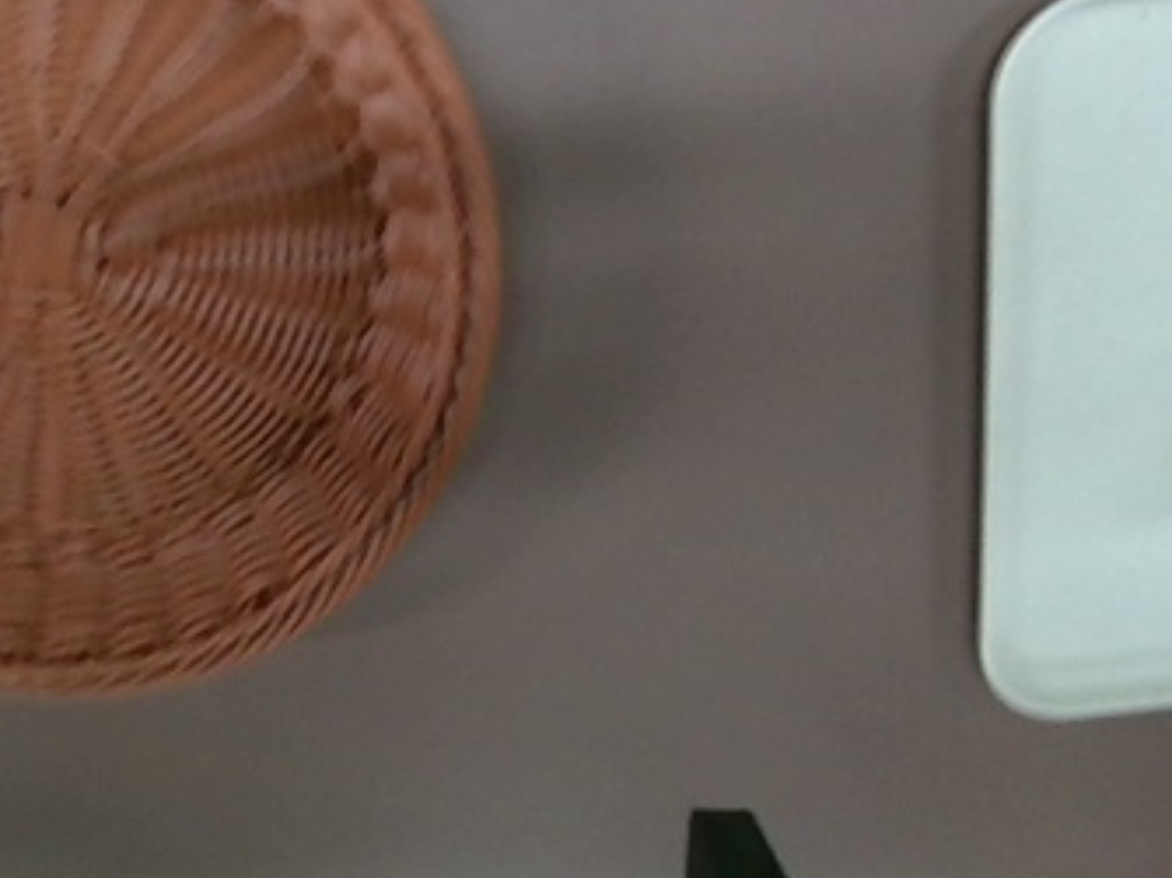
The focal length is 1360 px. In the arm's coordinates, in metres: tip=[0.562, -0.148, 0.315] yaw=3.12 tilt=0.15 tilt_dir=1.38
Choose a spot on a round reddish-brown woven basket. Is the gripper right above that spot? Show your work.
Round reddish-brown woven basket: at (19, 208)
Spot straight below the gripper: (376, 277)
Gap right in the picture: about -0.117 m
Gap up in the picture: about 0.021 m
Picture right, in the arm's axes = (cos(yaw), sin(yaw)) = (cos(3.12), sin(3.12)) = (-1.000, 0.022)
Picture up, in the arm's axes = (-sin(yaw), cos(yaw)) = (-0.022, -1.000)
Move = gap right * picture right + gap up * picture up = -0.117 * (-1.000, 0.022) + 0.021 * (-0.022, -1.000) = (0.117, -0.024) m
Goal = tip + move = (0.562, -0.148) + (0.117, -0.024) = (0.679, -0.172) m
Length of the move = sqrt(0.117^2 + (-0.024)^2) = 0.119 m
Lined up (within 0.02 m)? 0.119 >= 0.02, so no
